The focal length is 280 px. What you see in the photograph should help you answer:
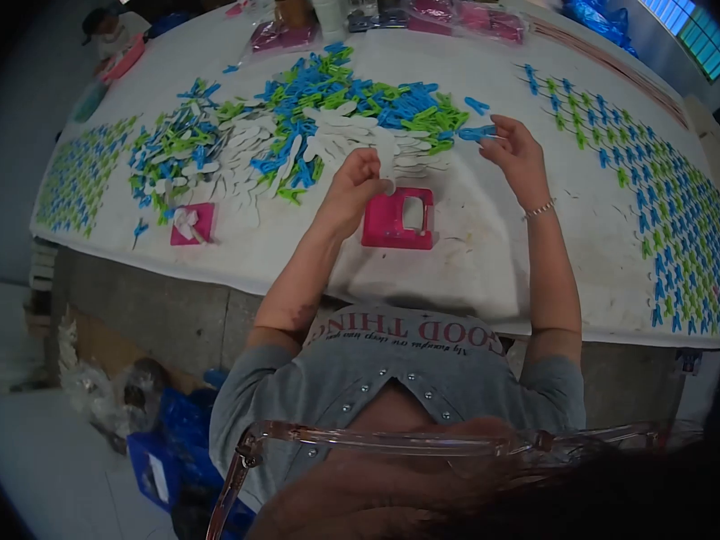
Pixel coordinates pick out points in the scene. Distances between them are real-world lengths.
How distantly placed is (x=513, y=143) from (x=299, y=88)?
0.43 meters

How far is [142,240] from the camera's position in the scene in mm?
560

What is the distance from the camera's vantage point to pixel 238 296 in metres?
1.29

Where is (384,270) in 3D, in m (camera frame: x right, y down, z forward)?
(0.040, 0.001, 0.447)

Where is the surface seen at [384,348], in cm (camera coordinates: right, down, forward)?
(2.5, 8.0, 27.6)

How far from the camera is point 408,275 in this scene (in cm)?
44.3

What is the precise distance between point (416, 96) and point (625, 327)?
0.65 meters

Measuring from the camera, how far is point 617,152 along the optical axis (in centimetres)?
40.5

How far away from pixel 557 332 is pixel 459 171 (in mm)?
321

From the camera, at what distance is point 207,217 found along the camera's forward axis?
527mm

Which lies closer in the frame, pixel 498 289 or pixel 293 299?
pixel 293 299

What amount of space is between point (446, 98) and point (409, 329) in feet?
1.52

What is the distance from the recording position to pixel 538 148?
27.7 centimetres

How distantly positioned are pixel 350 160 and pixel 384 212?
4.64 inches

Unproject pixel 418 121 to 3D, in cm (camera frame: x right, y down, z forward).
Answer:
(10.7, -28.0, 46.0)

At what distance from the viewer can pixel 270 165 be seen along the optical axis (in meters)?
0.49

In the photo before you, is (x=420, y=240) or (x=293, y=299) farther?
(x=420, y=240)

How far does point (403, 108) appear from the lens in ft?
1.49

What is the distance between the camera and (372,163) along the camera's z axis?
35.2 centimetres

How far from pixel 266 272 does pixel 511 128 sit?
1.597ft
